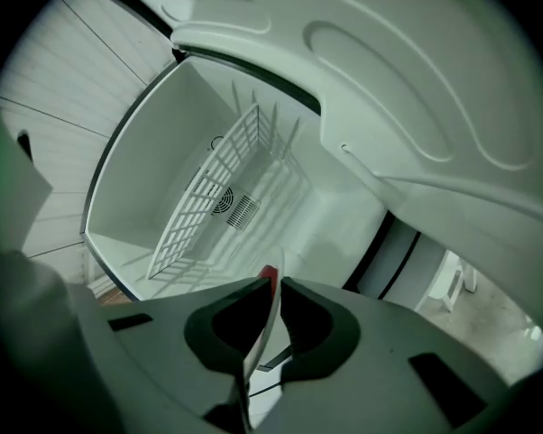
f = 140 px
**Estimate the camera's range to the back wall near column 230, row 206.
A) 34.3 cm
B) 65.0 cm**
A) 34.3 cm

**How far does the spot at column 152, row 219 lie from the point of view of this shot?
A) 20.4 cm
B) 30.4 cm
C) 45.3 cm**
B) 30.4 cm

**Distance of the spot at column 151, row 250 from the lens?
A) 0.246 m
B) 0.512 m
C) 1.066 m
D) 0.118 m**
A) 0.246 m

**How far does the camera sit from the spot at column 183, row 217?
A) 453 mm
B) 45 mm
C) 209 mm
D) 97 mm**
C) 209 mm

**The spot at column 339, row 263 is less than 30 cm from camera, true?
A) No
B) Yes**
B) Yes

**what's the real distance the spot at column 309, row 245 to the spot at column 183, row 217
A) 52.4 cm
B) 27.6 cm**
B) 27.6 cm

